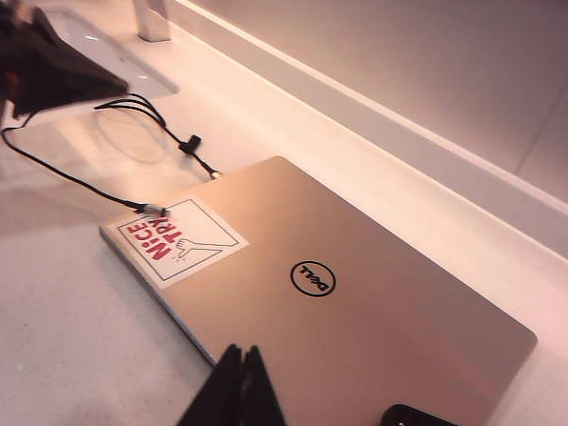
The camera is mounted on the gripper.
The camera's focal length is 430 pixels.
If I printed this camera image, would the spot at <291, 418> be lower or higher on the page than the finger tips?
The spot at <291, 418> is lower in the camera image.
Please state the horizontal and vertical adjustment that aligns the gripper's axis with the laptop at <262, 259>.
Shift 1.7 centimetres to the left and 17.0 centimetres down.
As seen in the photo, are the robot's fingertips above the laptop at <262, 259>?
No.
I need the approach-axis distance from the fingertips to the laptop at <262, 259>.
I'd say 23.8 centimetres.
